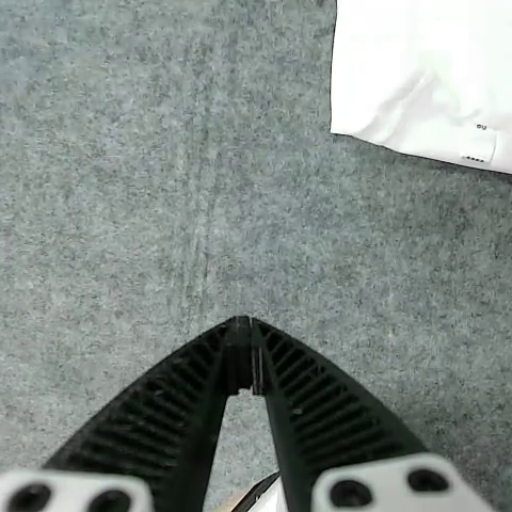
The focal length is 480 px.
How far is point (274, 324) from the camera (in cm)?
24.1
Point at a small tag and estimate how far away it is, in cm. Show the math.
Position in the image: (478, 141)
Endpoints: (474, 161), (482, 125)
Size in the image = √((482 - 474)² + (161 - 125)²) = 37 px
Real size ≈ 1.6 cm
Distance from the camera = focal length · real size / size in the image = 480 · 1.6 / 37 = 20.8 cm
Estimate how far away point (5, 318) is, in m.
0.252
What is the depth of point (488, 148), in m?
0.218
